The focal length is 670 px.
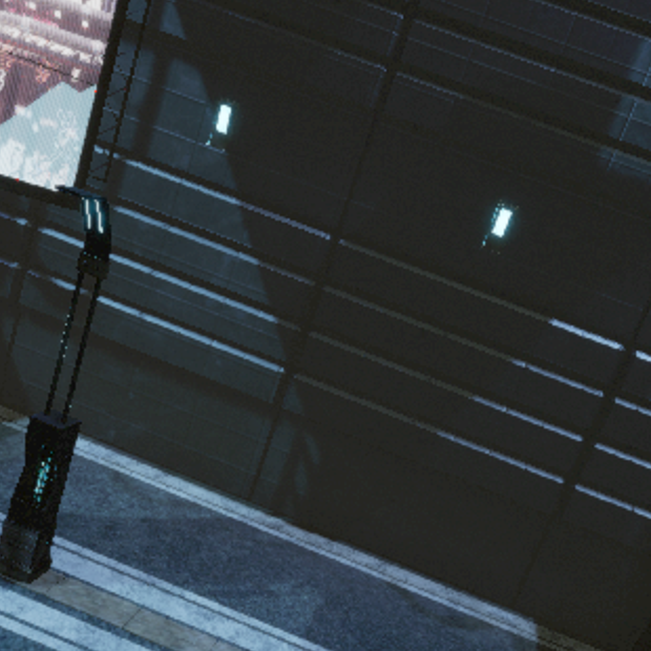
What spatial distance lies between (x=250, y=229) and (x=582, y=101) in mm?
6548

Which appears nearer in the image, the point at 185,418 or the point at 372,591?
the point at 372,591

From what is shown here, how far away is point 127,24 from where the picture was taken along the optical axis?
44.4ft

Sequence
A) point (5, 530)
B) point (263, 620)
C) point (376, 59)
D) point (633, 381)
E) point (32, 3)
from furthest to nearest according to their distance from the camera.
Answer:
point (32, 3)
point (376, 59)
point (633, 381)
point (263, 620)
point (5, 530)

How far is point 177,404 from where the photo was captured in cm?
1459

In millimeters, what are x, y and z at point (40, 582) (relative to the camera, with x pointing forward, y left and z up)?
(10008, 4107, -3809)

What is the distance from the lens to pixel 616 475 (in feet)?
40.2

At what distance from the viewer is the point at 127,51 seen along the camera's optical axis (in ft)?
44.9

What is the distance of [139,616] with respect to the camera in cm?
986

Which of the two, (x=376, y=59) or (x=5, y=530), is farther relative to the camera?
(x=376, y=59)

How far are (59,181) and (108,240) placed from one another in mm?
6400

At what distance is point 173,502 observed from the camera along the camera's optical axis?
13.5 metres

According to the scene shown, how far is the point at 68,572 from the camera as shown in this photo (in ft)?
34.5

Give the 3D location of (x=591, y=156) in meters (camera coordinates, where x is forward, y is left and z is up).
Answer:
(11.91, -4.79, 2.97)

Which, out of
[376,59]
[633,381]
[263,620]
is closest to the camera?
[263,620]

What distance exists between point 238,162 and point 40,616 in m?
8.67

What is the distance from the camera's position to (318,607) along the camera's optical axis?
1136 cm

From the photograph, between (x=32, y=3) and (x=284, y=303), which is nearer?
(x=284, y=303)

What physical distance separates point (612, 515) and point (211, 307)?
29.5 ft

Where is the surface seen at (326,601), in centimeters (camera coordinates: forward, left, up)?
(1162, -5, -496)

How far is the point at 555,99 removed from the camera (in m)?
12.0

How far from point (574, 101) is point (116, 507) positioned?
11075 millimetres

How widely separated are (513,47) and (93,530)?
36.8 ft
